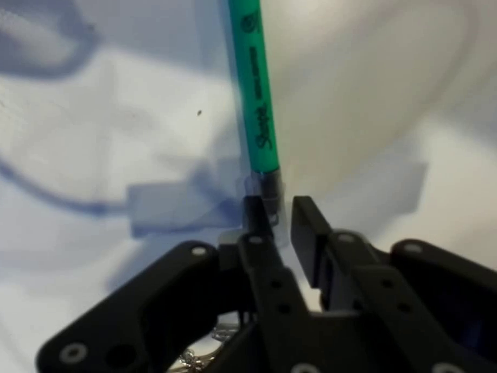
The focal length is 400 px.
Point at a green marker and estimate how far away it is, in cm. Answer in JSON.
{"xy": [240, 11], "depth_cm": 13.5}
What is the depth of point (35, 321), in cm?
18.4
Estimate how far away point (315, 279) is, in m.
0.14
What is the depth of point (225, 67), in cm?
14.8
